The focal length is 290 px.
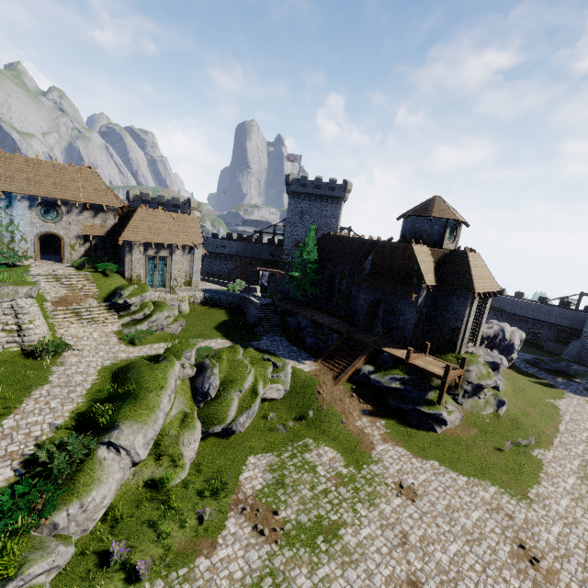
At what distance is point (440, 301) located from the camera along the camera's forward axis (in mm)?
26703

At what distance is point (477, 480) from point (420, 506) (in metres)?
4.83

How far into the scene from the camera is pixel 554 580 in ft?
40.4

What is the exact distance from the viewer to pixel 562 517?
15.5 m

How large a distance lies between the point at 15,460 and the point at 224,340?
1664 cm

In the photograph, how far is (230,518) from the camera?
13023 mm

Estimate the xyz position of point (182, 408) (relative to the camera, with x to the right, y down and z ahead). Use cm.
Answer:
(-654, 671, 1723)

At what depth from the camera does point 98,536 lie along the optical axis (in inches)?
431

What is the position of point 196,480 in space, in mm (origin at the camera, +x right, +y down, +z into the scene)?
(-4808, 9186, 14445)

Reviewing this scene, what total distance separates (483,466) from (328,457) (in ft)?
32.9

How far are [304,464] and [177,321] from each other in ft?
54.7

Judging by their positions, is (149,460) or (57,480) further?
(149,460)

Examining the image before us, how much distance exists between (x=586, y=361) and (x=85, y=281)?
63.9 metres

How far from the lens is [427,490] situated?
16.0 m

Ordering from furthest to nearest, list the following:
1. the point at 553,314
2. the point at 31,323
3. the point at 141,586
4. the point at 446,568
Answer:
the point at 553,314, the point at 31,323, the point at 446,568, the point at 141,586

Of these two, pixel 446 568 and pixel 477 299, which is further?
pixel 477 299

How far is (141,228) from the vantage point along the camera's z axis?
29391 mm

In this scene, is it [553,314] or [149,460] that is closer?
[149,460]

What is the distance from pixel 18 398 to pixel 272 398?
14231 mm

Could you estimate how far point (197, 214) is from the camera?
59.7 m

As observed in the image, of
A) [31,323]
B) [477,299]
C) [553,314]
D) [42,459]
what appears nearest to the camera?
[42,459]

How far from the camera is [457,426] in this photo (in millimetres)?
21812

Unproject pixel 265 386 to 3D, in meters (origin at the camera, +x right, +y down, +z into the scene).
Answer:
(-2.01, 6.61, 21.05)
